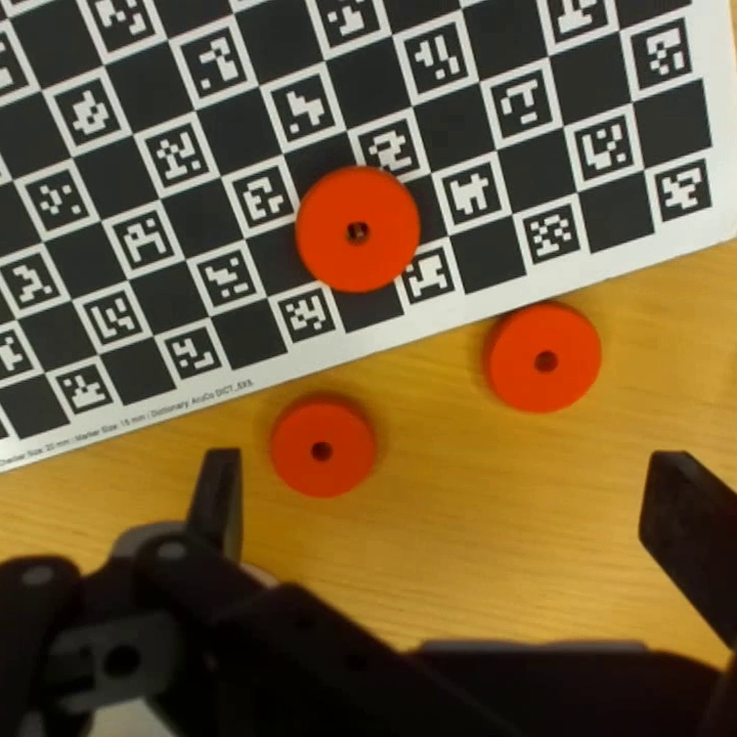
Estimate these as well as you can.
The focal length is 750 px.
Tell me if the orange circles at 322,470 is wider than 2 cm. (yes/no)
Yes
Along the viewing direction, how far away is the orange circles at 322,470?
Measured from the camera, the orange circles at 322,470 is 25.8 cm away.
